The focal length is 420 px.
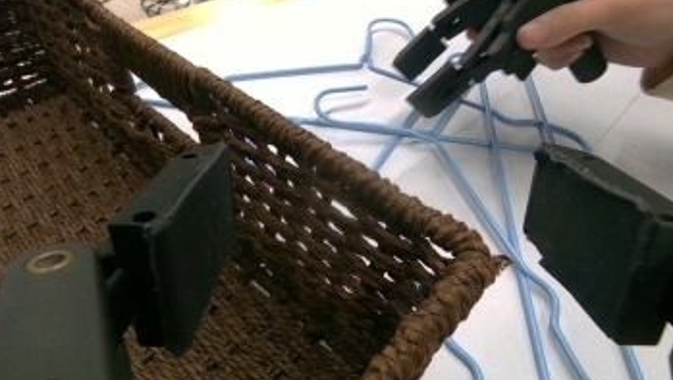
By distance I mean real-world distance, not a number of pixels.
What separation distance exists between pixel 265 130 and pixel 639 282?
129 mm

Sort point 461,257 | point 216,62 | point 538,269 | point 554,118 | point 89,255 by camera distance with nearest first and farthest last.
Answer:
point 89,255 < point 461,257 < point 538,269 < point 554,118 < point 216,62

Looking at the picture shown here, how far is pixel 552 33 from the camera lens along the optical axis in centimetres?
25.2

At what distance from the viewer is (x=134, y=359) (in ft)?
0.667

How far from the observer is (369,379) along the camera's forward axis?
0.088m

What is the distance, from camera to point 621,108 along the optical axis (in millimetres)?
393

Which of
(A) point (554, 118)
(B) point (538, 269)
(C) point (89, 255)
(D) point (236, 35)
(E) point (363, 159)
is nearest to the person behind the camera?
(C) point (89, 255)

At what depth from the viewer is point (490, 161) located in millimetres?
331

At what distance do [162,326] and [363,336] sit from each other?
0.120 m

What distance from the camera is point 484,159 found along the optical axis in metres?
0.331

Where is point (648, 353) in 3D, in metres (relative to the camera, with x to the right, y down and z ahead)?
(0.173, 0.091, 0.219)

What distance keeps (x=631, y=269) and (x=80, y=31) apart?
0.305 m

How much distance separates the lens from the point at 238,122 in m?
0.180

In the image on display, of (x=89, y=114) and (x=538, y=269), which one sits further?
(x=89, y=114)

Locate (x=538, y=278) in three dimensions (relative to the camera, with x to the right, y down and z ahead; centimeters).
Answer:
(12.4, 5.4, 24.9)

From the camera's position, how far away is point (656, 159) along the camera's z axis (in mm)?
341

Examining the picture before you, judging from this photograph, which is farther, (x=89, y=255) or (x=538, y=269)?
(x=538, y=269)

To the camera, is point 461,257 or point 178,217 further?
point 461,257

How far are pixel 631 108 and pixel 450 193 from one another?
0.238 meters

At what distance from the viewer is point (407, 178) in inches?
12.25

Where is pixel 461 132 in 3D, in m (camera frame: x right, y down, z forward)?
(0.107, -0.049, 0.355)

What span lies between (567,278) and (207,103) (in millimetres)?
159
